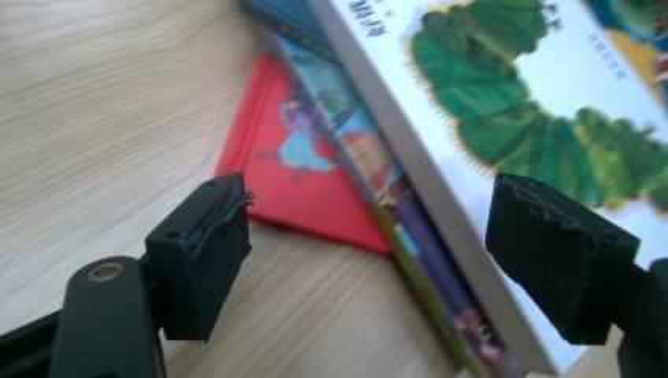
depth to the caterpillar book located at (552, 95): 137 mm
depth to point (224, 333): 118 mm
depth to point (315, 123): 140 mm
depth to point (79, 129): 125 mm
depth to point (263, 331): 122 mm
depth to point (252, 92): 138 mm
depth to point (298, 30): 132 mm
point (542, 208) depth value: 75 mm
